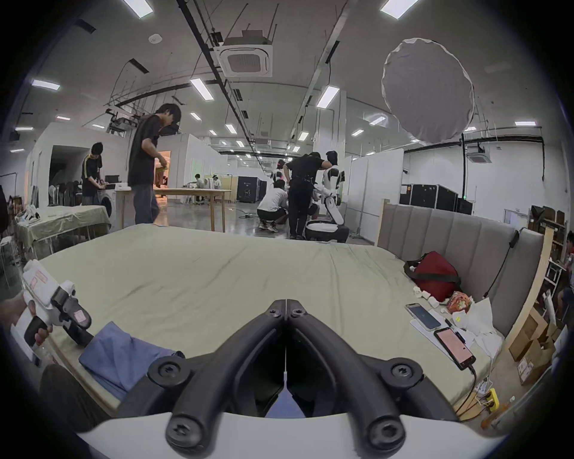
From the surface at (265, 261), how far is the surface at (181, 205), in m?
6.67 m
From the surface at (328, 120), how far is the surface at (187, 171), in m?
5.92 m
From the surface at (207, 212), how far is the surface at (356, 309), in m?
5.48 m
Given 0.23 m, is the surface at (234, 294) nearer the camera than that? Yes or no?
no
Along the viewing direction, how far away is the surface at (207, 212), in m?
5.10 m
